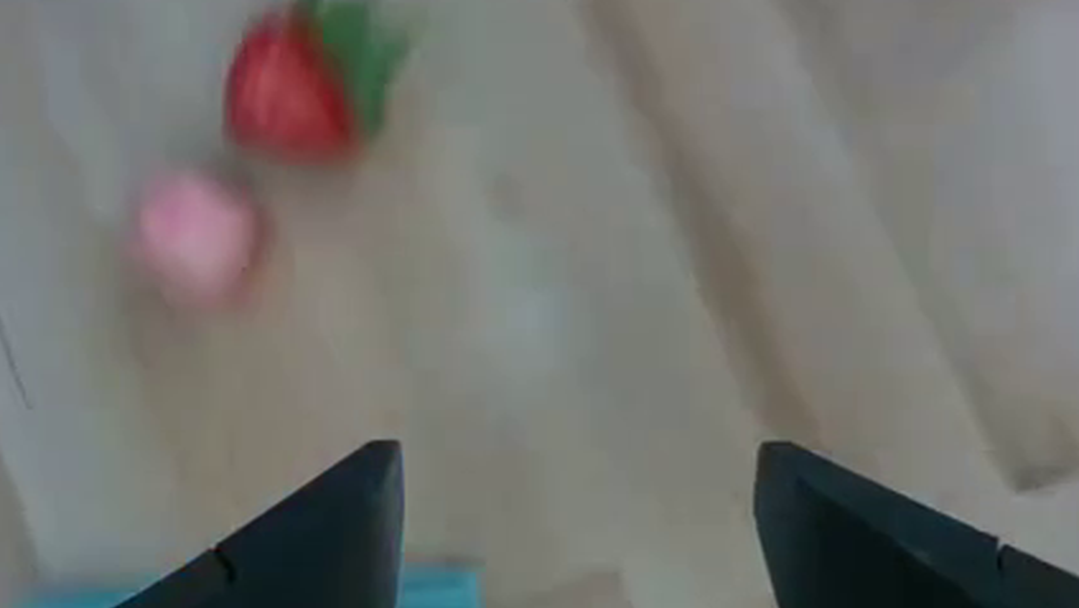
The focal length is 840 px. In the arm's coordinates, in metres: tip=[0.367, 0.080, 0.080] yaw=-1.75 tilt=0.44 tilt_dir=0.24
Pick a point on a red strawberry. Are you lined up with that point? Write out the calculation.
Red strawberry: pixel (286, 95)
Spot straight below the gripper: (636, 433)
Offset right in the image ≈ -0.076 m
Offset up in the image ≈ 0.076 m
Image right, in the arm's axes = (cos(yaw), sin(yaw)) = (cos(-1.75), sin(-1.75)) = (-0.178, -0.984)
Image up, in the arm's axes = (-sin(yaw), cos(yaw)) = (0.984, -0.178)
Move = offset right · image right + offset up · image up = -0.076 · (-0.178, -0.984) + 0.076 · (0.984, -0.178) = (0.088, 0.061) m
New position = tip + move = (0.367, 0.080) + (0.088, 0.061) = (0.455, 0.141) m
Length of the move = √(0.088² + 0.061²) = 0.107 m
Lined up (within 0.02 m)? 0.107 ≥ 0.02, so no
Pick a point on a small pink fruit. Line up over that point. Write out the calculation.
Small pink fruit: pixel (202, 225)
Spot straight below the gripper: (636, 433)
Offset right in the image ≈ -0.102 m
Offset up in the image ≈ 0.050 m
Image right, in the arm's axes = (cos(yaw), sin(yaw)) = (cos(-1.75), sin(-1.75)) = (-0.178, -0.984)
Image up, in the arm's axes = (-sin(yaw), cos(yaw)) = (0.984, -0.178)
Move = offset right · image right + offset up · image up = -0.102 · (-0.178, -0.984) + 0.050 · (0.984, -0.178) = (0.067, 0.091) m
New position = tip + move = (0.367, 0.080) + (0.067, 0.091) = (0.434, 0.171) m
Length of the move = √(0.067² + 0.091²) = 0.113 m
Lined up before moving (within 0.02 m)? 0.113 ≥ 0.02, so no
